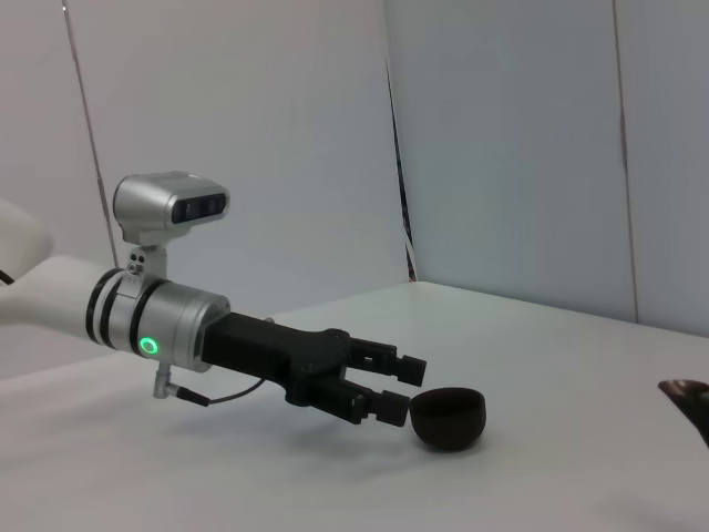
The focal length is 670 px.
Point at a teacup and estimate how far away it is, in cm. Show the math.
Location: (449, 419)
Endpoints: (411, 420), (485, 420)
Size in the image = 485 - 411 = 74 px
Real size ≈ 4.8 cm
Distance from the camera = focal length × real size / size in the image = 670 × 4.8 / 74 = 43.5 cm
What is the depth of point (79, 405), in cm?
62.9
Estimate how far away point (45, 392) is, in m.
0.678
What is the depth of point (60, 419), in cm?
59.7
